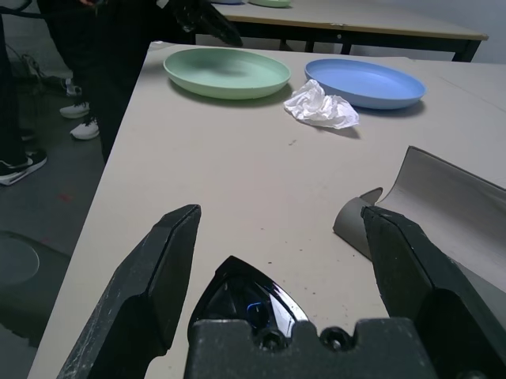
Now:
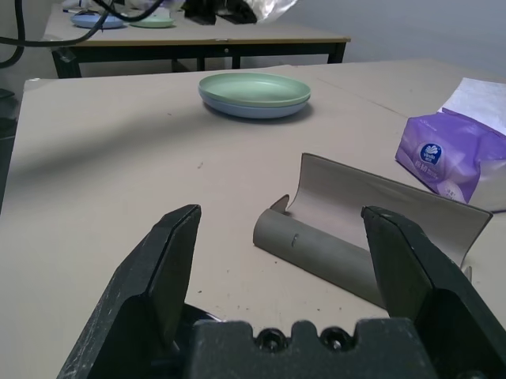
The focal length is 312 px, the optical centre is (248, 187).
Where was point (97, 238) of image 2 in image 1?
[185, 189]
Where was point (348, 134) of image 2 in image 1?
[463, 140]
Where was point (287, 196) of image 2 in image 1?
[380, 189]
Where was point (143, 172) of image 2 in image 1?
[236, 139]
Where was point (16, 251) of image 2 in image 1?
[117, 185]
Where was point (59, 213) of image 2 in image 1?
[157, 161]
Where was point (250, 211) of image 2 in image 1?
[335, 197]
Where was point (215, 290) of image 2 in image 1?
[285, 265]
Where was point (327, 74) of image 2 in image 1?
[449, 72]
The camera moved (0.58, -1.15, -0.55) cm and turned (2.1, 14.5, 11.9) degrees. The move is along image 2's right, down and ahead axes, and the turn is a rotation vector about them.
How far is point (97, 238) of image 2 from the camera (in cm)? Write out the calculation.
In image 1: (185, 189)
Lens distortion: small
Without the rotation = (185, 189) rotated by (-2.1, -14.5, -11.9) degrees = (100, 224)
Shift in y = 224 - 238 = -14 px
Pixels from centre = 224 - 187 = 37 px
Depth = (focal length * move down - pixels from centre * move ahead) / shift = (312 * (-1.15) - 37 * (-0.55)) / (-14) = (-358.8 - (-20.35)) / (-14) = -338.45 / (-14) = 24.2 cm
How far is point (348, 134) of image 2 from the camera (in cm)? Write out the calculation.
In image 1: (463, 140)
Lens distortion: small
Without the rotation = (463, 140) rotated by (-2.1, -14.5, -11.9) degrees = (351, 126)
Shift in y = 126 - 134 = -8 px, too small to triangulate
Depth by eye ~ 45.7 cm
